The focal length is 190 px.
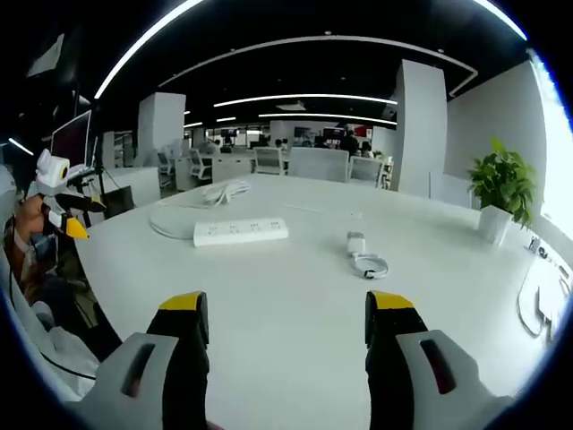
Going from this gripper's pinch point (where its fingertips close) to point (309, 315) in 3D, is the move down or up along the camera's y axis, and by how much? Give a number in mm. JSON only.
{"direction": "down", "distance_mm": 74}

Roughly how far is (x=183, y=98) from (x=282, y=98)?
9.261 ft

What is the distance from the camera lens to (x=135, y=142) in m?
3.983

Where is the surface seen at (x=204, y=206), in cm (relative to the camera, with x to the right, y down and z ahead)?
(-27.8, -2.8, 60.0)

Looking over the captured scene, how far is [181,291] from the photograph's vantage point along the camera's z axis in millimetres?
234

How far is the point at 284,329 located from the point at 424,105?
2.967 meters

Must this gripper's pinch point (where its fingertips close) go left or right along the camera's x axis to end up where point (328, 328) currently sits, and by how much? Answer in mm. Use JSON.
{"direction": "right", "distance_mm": 39}

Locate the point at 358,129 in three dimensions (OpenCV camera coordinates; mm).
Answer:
(2023, -2404, 4676)

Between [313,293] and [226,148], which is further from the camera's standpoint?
[226,148]

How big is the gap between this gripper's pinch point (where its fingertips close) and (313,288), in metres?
0.152

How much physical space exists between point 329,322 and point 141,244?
41.7cm

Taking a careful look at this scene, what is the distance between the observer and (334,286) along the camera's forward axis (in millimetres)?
271

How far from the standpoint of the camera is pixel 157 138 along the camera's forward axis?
3679mm

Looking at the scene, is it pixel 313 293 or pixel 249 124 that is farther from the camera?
pixel 249 124

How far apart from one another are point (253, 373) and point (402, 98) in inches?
123.95

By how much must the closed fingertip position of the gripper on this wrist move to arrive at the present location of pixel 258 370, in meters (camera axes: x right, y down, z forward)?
(-0.040, 0.101, 0.013)

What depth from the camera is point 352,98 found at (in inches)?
164.66

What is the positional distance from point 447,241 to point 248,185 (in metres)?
0.752

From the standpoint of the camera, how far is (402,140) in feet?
7.168

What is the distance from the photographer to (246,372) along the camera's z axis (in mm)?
137

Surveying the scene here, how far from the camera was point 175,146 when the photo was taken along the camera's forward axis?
3748 millimetres

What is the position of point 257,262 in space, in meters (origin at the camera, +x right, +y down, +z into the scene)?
(-0.052, 0.084, 0.327)

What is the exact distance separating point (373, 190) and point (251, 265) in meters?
0.857

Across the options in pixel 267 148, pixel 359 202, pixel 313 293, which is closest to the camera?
pixel 313 293

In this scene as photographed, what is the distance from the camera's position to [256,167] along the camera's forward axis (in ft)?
9.393

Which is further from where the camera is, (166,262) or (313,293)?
(166,262)

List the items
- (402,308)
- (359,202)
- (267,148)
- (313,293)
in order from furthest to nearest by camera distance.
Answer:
(267,148) → (359,202) → (313,293) → (402,308)
